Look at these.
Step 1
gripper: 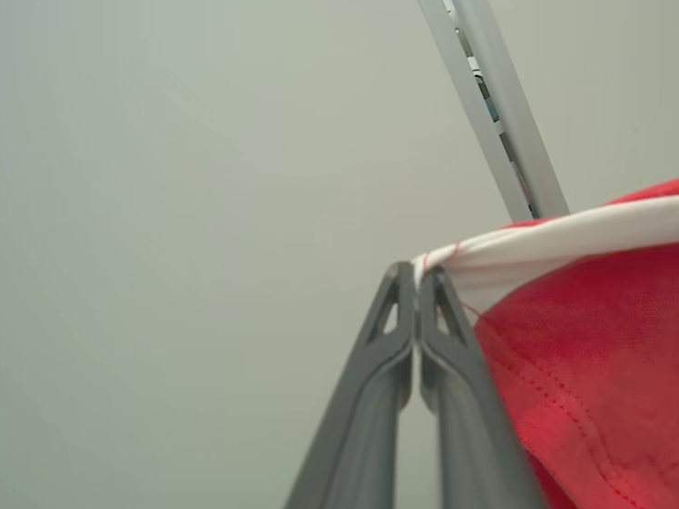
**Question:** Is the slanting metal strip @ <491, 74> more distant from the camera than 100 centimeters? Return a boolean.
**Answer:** false

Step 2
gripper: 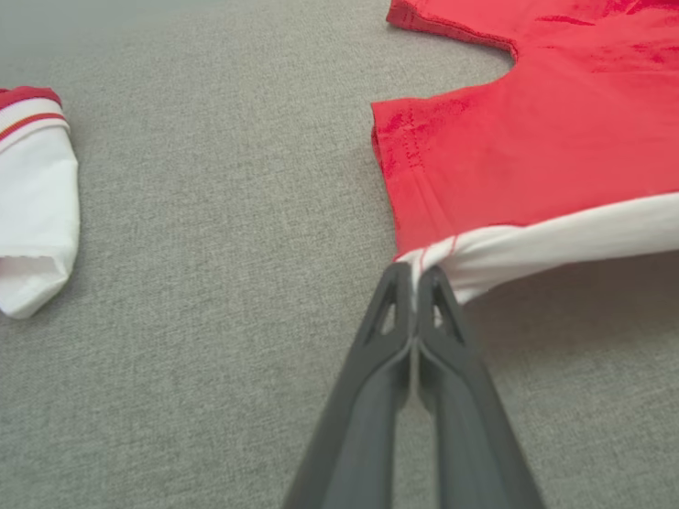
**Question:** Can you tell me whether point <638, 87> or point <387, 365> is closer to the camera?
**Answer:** point <387, 365>

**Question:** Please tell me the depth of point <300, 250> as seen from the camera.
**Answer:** 19.1 centimeters

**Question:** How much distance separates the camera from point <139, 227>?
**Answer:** 21.2 centimeters

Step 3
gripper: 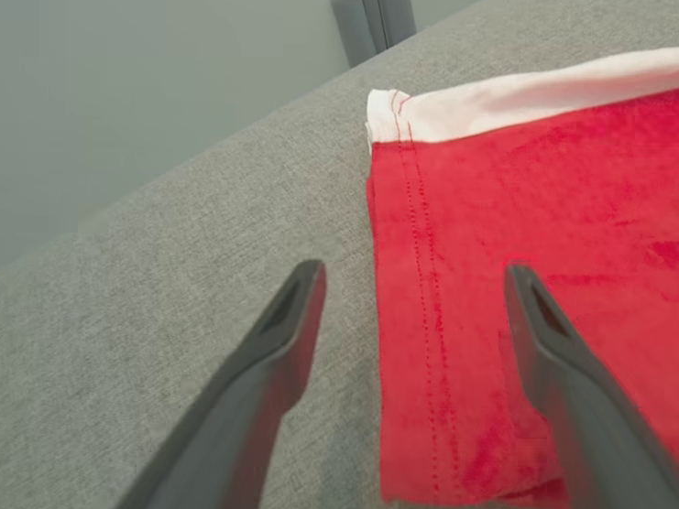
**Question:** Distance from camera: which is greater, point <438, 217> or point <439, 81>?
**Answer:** point <439, 81>

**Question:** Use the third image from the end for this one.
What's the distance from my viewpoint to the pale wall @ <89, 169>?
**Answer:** 49.1 centimeters

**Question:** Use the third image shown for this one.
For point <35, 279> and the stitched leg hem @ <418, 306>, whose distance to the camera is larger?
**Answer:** point <35, 279>

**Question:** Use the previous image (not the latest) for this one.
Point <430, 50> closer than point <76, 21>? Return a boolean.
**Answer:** true

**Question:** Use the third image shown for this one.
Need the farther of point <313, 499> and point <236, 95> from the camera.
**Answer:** point <236, 95>

